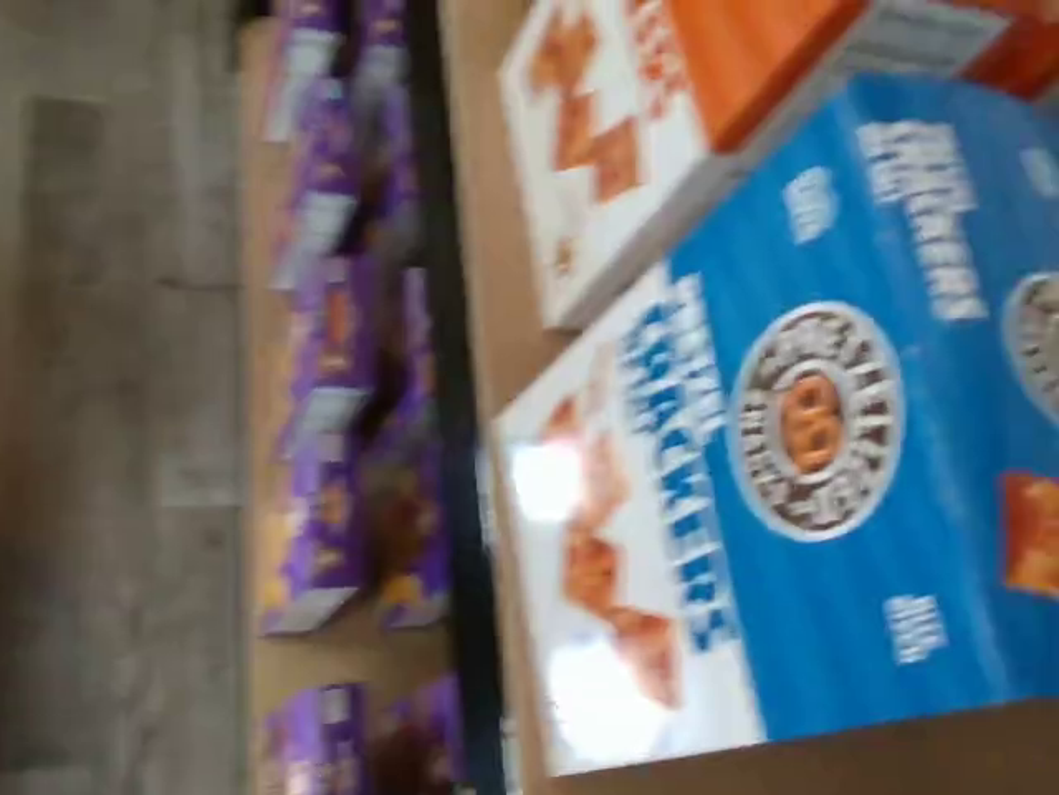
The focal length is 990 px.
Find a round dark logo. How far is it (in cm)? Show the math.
Pixel: (818, 401)
Opposite edges: (815, 303), (815, 540)
Apparent size = 540 - 303 = 237 px
True size ≈ 5.7 cm
Depth = focal length · true size / apparent size = 990 · 5.7 / 237 = 23.8 cm
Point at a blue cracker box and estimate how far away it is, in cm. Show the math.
Pixel: (866, 305)
Opposite edges: (863, 77), (863, 724)
Apparent size = 724 - 77 = 647 px
True size ≈ 14.9 cm
Depth = focal length · true size / apparent size = 990 · 14.9 / 647 = 22.8 cm
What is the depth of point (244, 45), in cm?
130.3
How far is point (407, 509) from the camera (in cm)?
96.6
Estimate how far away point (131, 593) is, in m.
1.012
